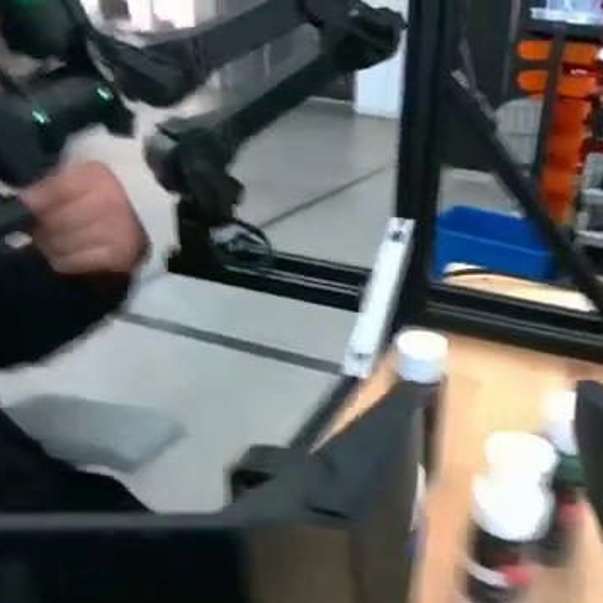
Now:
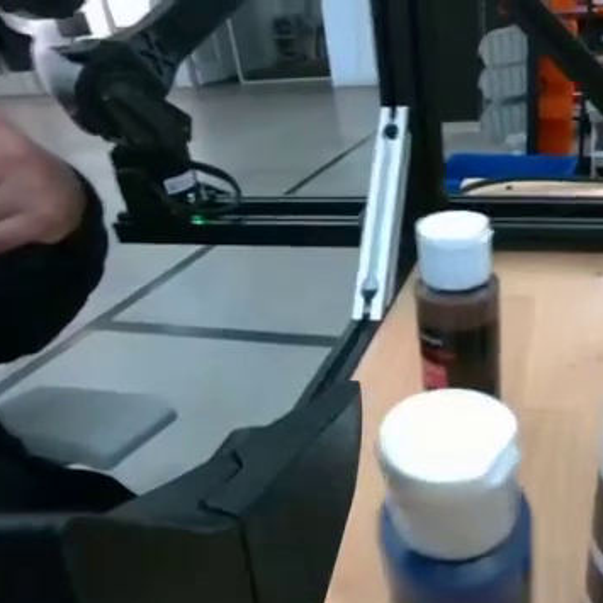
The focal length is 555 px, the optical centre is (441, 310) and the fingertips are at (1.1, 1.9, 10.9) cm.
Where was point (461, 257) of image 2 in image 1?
[424, 364]
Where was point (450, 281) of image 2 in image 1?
[414, 377]
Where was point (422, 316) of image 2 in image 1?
[393, 397]
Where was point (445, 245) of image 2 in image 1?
[415, 356]
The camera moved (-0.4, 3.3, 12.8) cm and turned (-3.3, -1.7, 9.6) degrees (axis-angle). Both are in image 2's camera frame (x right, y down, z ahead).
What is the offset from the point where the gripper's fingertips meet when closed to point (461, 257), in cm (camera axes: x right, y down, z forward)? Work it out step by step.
Match in image 1: (424, 364)
Lens distortion: small
Corrected for the turn = (424, 364) rotated by (3.3, 1.7, -9.6) degrees = (447, 333)
Shift in y = 333 - 257 = 76 px
Pixels from centre = 333 - 310 = 23 px
Depth = (focal length × move down - pixels from centre × move ahead) / shift = (555 × 3.3 - 23 × 12.8) / 76 = (1831.5 - 294.4) / 76 = 1537.1 / 76 = 20.2 cm
Right of the camera = (x - centre x) × depth / focal length = (461 - 441) × 20.2 / 555 = 0.7 cm
Down from the camera = (y - centre y) × depth / focal length = (257 - 310) × 20.2 / 555 = -1.9 cm
Offset = (right, down, depth) - fingertips = (0.7, -1.9, 20.2) - (1.1, 1.9, 10.9) = (-0.4, -3.8, 9.3) cm
Between the fingers? no
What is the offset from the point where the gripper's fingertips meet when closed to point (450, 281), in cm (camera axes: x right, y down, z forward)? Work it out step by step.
Match in image 1: (414, 377)
Lens distortion: small
Corrected for the turn = (414, 377) rotated by (3.3, 1.7, -9.6) degrees = (439, 347)
Shift in y = 347 - 281 = 66 px
Pixels from centre = 347 - 310 = 37 px
Depth = (focal length × move down - pixels from centre × move ahead) / shift = (555 × 3.3 - 37 × 12.8) / 66 = (1831.5 - 473.6) / 66 = 1357.9 / 66 = 20.6 cm
Right of the camera = (x - centre x) × depth / focal length = (450 - 441) × 20.6 / 555 = 0.3 cm
Down from the camera = (y - centre y) × depth / focal length = (281 - 310) × 20.6 / 555 = -1.1 cm
Offset = (right, down, depth) - fingertips = (0.3, -1.1, 20.6) - (1.1, 1.9, 10.9) = (-0.8, -3.0, 9.7) cm
Between the fingers? no
